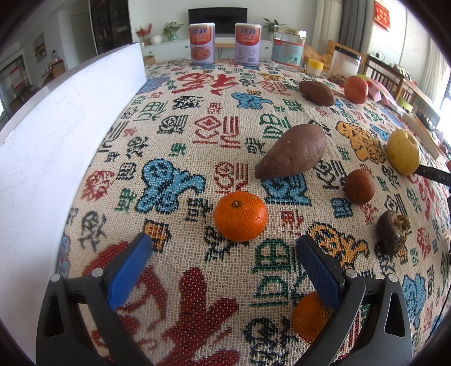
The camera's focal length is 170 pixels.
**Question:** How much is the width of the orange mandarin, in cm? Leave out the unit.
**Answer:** 3.3

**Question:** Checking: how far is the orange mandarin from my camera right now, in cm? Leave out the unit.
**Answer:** 9.9

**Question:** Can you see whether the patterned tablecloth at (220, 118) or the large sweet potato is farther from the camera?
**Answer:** patterned tablecloth

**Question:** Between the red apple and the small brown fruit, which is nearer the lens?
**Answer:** small brown fruit

